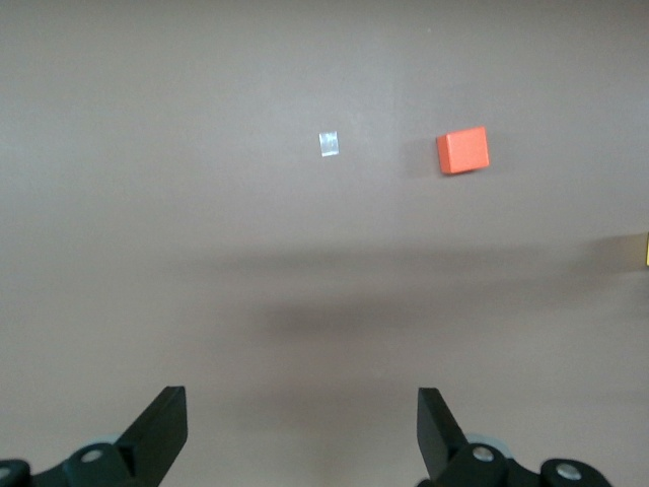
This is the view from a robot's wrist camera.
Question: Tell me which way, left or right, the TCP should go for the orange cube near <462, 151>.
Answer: right

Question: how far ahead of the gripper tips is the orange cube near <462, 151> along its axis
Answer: ~34.9 cm

